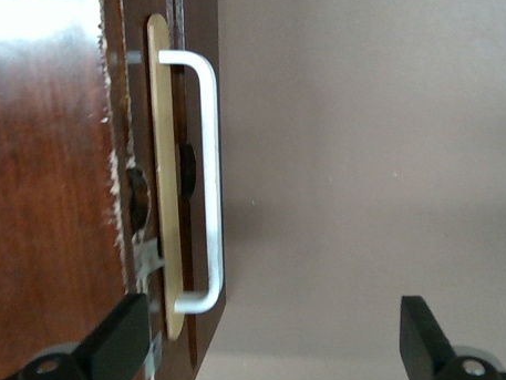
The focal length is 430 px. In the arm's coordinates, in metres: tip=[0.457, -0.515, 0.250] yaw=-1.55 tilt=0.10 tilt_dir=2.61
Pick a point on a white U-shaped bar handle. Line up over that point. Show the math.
White U-shaped bar handle: pixel (190, 301)
Spot straight below the gripper: (304, 176)
Gap right in the image ≈ -0.067 m
Gap up in the image ≈ -0.050 m
Image right, in the arm's axes = (cos(yaw), sin(yaw)) = (cos(-1.55), sin(-1.55)) = (0.021, -1.000)
Image up, in the arm's axes = (-sin(yaw), cos(yaw)) = (1.000, 0.021)
Move = gap right * image right + gap up * image up = -0.067 * (0.021, -1.000) + (-0.050) * (1.000, 0.021) = (-0.051, 0.066) m
Target = tip + move = (0.457, -0.515) + (-0.051, 0.066) = (0.406, -0.449) m
Length of the move = sqrt((-0.051)^2 + 0.066^2) = 0.083 m
Already lined up (within 0.02 m)? 0.083 >= 0.02, so no
